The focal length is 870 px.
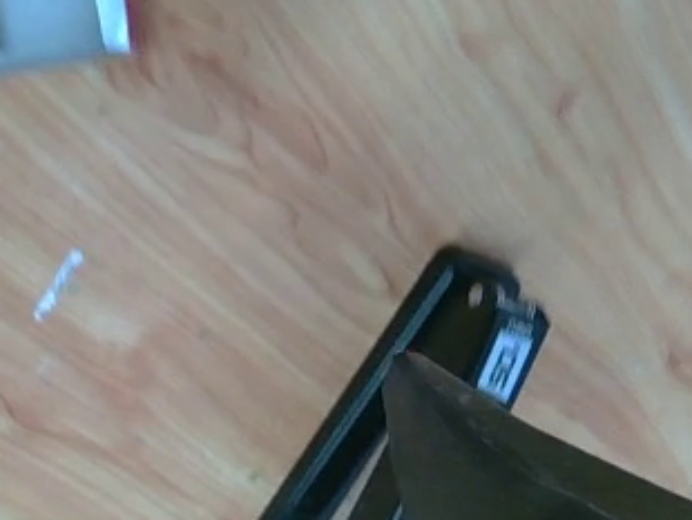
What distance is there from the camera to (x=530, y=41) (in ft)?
0.881

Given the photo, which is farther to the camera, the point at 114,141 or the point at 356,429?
the point at 356,429

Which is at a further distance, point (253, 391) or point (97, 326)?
point (253, 391)

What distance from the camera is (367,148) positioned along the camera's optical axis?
268 mm

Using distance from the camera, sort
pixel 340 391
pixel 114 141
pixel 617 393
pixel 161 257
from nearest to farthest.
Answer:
pixel 114 141 < pixel 161 257 < pixel 340 391 < pixel 617 393

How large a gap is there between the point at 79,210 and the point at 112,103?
3.4cm

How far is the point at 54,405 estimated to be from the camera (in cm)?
27.5

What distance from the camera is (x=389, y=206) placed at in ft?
0.920

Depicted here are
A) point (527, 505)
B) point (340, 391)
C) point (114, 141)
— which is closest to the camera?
point (527, 505)

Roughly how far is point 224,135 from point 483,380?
0.108 meters

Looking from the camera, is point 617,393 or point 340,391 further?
point 617,393

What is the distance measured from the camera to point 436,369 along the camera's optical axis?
137mm

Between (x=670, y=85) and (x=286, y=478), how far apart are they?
7.30 inches

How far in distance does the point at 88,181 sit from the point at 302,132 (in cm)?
6.5

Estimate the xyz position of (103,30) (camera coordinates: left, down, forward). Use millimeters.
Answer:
(63, -60, 218)

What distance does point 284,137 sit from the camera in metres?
0.257

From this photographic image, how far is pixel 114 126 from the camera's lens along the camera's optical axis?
0.239 meters

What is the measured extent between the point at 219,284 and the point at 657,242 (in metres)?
0.155

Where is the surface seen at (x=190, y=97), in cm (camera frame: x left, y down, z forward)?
(4.4, -4.6, 24.2)

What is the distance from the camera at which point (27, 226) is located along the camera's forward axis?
9.61 inches

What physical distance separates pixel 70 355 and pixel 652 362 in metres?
0.219

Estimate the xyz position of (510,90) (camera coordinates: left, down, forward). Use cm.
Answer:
(-4.9, -5.1, 27.4)

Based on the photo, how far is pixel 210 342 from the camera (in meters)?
0.283
